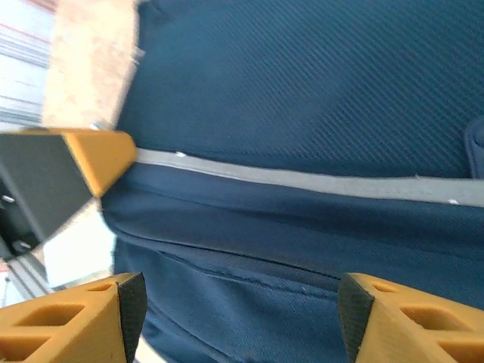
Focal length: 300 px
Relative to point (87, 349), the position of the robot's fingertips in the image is higher.
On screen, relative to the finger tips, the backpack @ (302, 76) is higher.
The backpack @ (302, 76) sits 4.2 inches from the gripper's fingertips.
